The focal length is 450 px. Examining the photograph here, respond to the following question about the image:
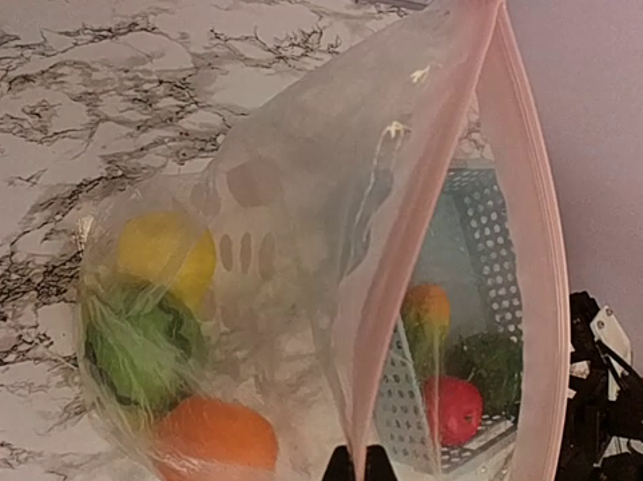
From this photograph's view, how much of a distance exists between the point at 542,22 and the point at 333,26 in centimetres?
36.4

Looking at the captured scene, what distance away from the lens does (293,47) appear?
492 millimetres

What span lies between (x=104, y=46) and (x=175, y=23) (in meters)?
0.08

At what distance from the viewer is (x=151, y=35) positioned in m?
0.41

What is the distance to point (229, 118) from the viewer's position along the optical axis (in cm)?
42.7

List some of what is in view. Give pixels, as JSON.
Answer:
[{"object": "pinkish zipper", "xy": [538, 247]}]

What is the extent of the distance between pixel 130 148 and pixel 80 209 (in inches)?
2.78

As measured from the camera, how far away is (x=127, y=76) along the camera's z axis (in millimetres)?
383

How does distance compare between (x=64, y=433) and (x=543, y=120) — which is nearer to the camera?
(x=64, y=433)

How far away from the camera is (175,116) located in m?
0.40

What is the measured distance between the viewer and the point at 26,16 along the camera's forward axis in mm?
340

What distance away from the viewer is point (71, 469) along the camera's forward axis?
10.99 inches

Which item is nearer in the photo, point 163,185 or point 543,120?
point 163,185

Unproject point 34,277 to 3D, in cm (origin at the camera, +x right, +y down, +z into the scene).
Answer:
(-22.5, 3.0, 30.5)

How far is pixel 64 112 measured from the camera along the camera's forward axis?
0.34 metres

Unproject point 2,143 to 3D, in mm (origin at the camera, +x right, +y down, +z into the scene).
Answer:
(-272, -79, 311)

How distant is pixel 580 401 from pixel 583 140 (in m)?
0.46

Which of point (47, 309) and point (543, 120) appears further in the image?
point (543, 120)
